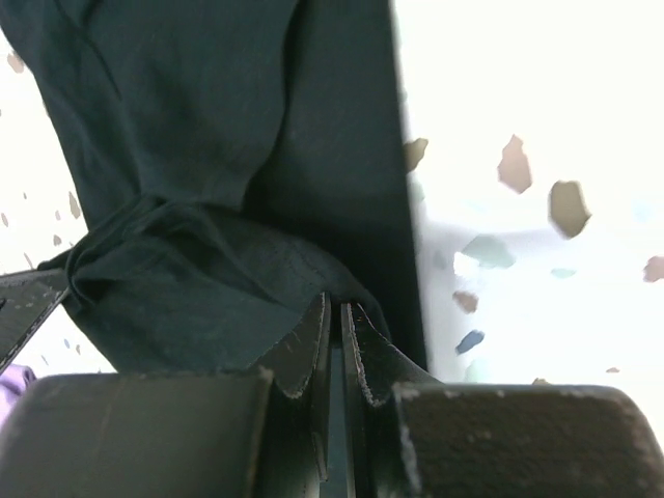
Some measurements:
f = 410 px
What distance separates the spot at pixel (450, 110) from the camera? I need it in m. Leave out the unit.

0.147

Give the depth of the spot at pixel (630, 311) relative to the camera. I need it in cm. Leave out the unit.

14.1

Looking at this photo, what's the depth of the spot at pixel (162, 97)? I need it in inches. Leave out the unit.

8.1

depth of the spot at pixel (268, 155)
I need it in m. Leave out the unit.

0.189

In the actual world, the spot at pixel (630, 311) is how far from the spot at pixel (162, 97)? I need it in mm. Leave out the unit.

225

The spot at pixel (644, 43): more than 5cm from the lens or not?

yes

